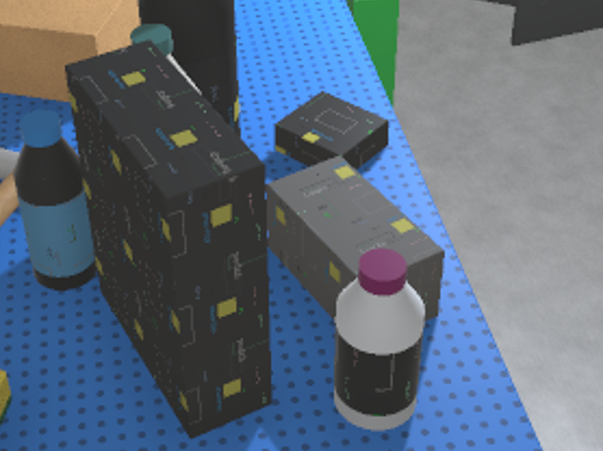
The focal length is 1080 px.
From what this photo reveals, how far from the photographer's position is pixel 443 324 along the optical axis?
32.72 inches

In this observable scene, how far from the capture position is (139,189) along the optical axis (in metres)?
0.65

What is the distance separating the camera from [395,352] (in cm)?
70.7

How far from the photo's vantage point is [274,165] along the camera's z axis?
97.6 cm

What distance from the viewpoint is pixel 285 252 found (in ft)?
2.84

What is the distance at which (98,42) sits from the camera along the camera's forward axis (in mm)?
1003

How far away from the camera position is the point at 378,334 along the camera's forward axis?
69.7cm
